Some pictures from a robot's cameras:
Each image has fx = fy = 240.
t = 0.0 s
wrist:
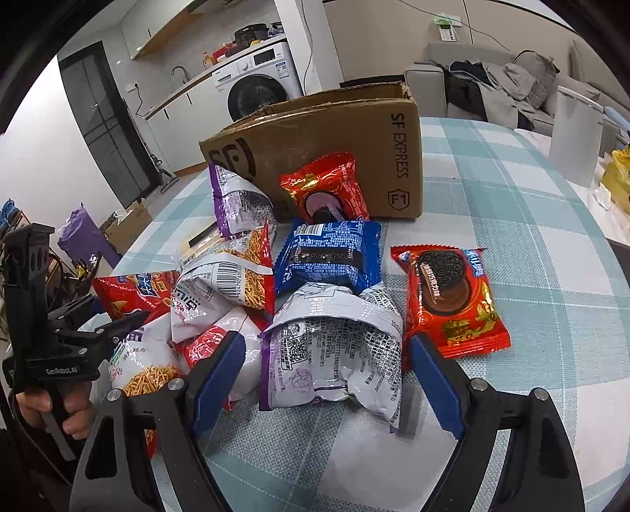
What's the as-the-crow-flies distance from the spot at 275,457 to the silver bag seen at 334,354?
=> 0.07 m
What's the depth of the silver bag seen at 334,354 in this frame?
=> 0.11 m
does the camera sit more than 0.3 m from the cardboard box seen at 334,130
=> Nope
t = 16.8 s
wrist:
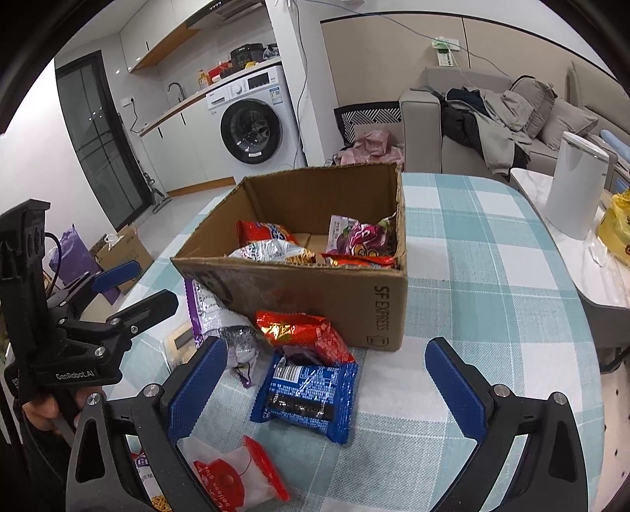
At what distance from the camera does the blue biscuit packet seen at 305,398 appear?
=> 0.16 m
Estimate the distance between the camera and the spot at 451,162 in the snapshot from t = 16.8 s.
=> 0.99 m
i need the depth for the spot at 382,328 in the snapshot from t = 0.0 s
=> 0.10 m
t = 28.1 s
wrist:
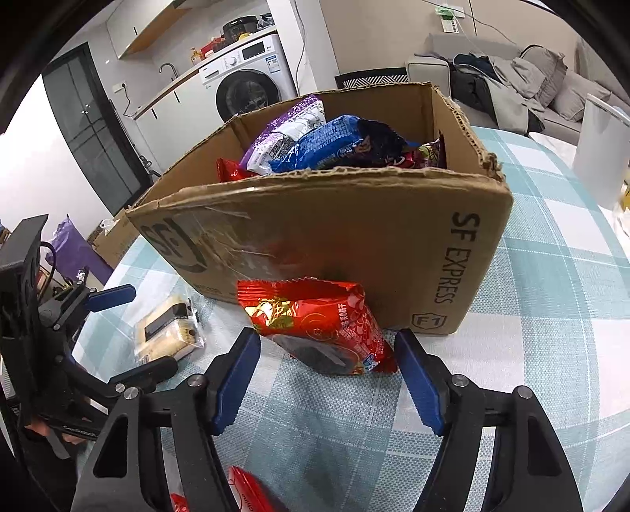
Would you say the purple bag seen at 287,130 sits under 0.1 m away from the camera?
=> Nope
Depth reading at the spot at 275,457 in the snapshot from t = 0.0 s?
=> 0.10 m
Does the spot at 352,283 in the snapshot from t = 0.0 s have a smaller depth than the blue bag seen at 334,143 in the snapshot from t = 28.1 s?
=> Nope
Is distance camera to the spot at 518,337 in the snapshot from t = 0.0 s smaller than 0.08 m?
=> Nope
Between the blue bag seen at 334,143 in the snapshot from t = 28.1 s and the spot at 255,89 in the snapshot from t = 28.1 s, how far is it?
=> 1.60 m
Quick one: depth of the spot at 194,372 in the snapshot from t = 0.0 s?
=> 0.08 m
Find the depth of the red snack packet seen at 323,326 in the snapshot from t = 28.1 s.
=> 0.09 m
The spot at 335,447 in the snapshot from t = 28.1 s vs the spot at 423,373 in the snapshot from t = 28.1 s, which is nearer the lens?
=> The spot at 423,373 in the snapshot from t = 28.1 s
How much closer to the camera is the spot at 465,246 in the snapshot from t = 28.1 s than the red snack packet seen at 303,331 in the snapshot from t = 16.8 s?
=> 0.10 m
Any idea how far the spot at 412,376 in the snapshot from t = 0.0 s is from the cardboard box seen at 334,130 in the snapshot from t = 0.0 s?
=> 0.17 m
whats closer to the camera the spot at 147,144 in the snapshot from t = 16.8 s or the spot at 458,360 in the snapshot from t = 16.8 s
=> The spot at 458,360 in the snapshot from t = 16.8 s
